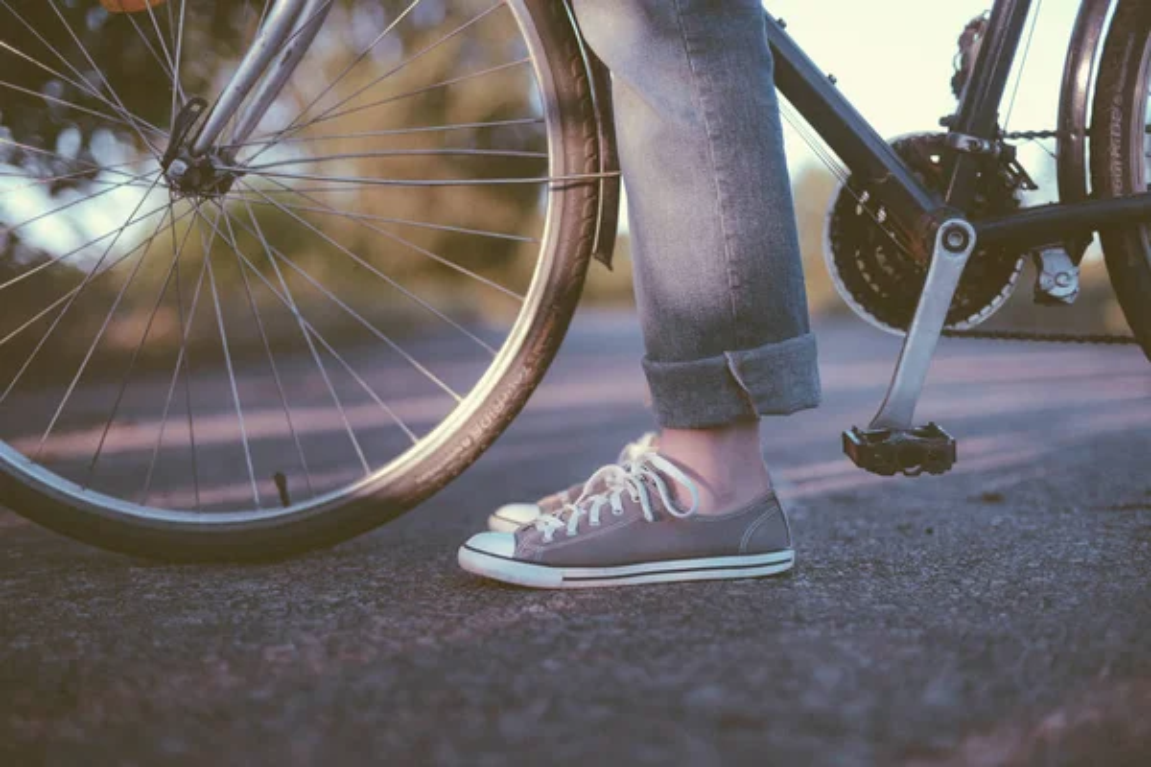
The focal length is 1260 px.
Query: How far is the spot at pixel (879,188) from me, looking through this camera? Use cm.
Result: Maybe 111.7 cm.
Query: Can you tell how far the rolled-up jeans cuff @ (735,384) is from the camera? Use cm.
Result: Somewhere near 99.0 cm.
Query: What's the distance to the white rubber sole @ (624,572) from the camera position? Use cm.
Result: Roughly 100.3 cm from the viewpoint.
Query: Measure how far the rolled-up jeans cuff @ (735,384) and the sneaker @ (635,537) are from each other. Use cm.
Result: About 14.6 cm apart.
Query: Estimate depth: the sneaker @ (635,537). Use cm.
Result: I'd say 100.4 cm.
Query: Identify whichever of the spot at pixel (658,96) and the spot at pixel (509,397) lies farther from the camera.
Result: That's the spot at pixel (509,397).
